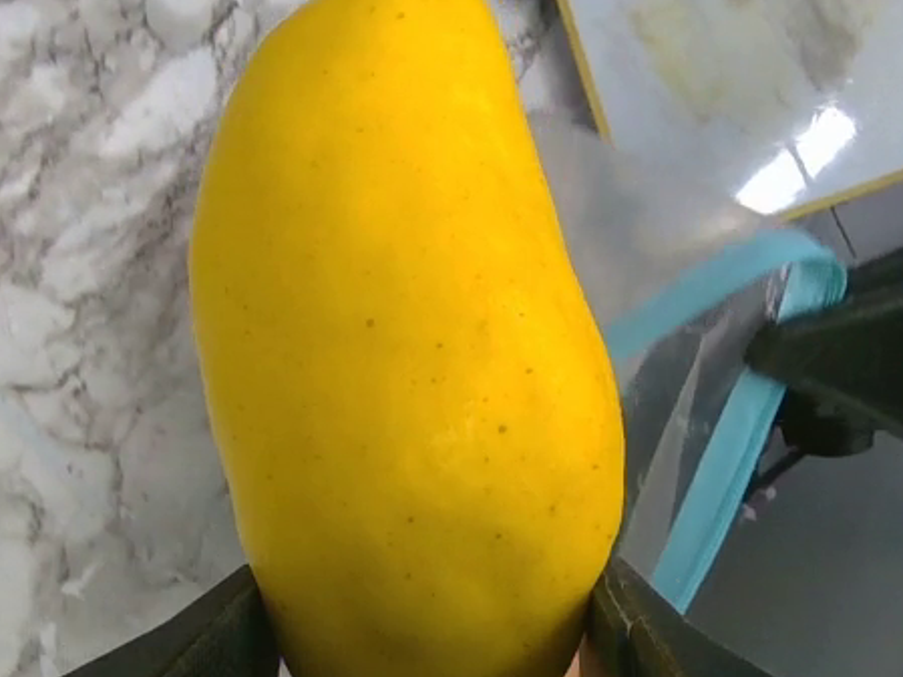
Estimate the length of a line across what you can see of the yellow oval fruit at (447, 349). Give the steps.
Real span ≈ 5.6 cm
Edge pixels: (210, 410), (590, 313)
Span in pixels = sqrt((590 - 210)^2 + (410 - 313)^2) = 392 px
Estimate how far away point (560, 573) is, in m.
0.121
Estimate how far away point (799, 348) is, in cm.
20.8
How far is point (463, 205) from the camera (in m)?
0.117
